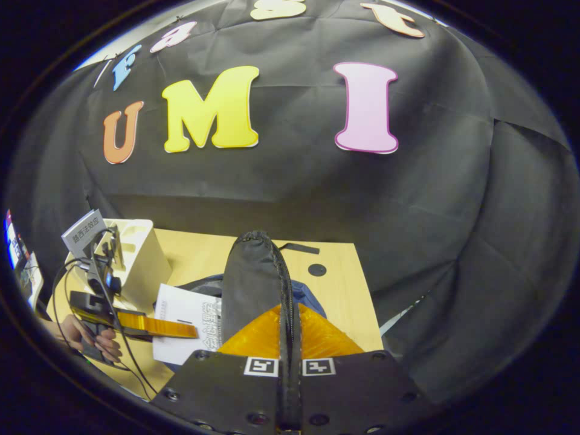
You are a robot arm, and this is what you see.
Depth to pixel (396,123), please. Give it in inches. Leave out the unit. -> 17.0
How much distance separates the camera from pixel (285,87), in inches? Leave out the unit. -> 17.2
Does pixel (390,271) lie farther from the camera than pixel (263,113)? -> Yes.
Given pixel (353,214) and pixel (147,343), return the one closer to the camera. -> pixel (147,343)
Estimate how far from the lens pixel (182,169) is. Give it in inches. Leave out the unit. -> 23.6
